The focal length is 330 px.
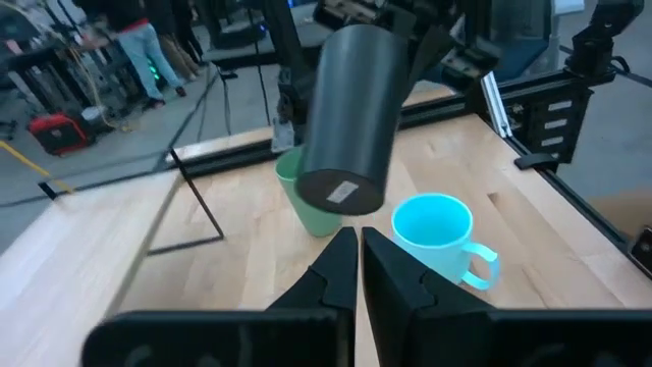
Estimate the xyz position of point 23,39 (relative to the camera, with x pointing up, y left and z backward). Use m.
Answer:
(1.546, 3.193, -3.428)

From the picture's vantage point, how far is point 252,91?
3671 millimetres

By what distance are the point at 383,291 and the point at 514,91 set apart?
0.77 metres

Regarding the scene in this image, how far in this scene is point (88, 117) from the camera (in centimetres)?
363.9

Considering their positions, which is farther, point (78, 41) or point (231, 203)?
point (78, 41)

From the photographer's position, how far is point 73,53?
12.085 ft

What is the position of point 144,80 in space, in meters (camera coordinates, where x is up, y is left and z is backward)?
(1.258, 2.173, -3.854)

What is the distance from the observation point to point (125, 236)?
37.0 centimetres

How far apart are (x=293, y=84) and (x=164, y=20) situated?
4237 mm

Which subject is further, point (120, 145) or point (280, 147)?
point (120, 145)

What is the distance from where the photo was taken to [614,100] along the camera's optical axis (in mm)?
2126

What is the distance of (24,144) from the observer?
388.7 centimetres

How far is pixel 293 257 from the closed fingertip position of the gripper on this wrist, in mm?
392

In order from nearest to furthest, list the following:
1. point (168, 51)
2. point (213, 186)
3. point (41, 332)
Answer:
point (41, 332)
point (213, 186)
point (168, 51)

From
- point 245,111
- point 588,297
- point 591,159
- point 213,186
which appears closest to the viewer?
point 588,297

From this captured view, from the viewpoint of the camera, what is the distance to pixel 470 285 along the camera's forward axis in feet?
1.27

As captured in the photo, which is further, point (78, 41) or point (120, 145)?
point (78, 41)

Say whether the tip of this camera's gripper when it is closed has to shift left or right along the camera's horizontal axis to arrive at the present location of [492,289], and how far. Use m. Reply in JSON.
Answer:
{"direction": "right", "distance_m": 0.179}

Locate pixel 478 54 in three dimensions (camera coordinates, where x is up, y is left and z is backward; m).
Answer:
(0.132, -0.149, -0.326)

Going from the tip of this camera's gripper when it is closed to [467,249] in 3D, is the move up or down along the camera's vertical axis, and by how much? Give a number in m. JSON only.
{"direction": "down", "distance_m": 0.045}

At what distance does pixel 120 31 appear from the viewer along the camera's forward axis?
11.587 feet

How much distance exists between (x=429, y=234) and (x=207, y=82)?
15.037ft

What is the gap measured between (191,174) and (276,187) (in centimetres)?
22.8

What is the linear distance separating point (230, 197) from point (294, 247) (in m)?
0.22

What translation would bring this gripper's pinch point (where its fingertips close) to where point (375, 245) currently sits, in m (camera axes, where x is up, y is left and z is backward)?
(0.003, -0.003, 0.020)

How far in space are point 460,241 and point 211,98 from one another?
394.7 centimetres

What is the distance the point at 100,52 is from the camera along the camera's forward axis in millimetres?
3820
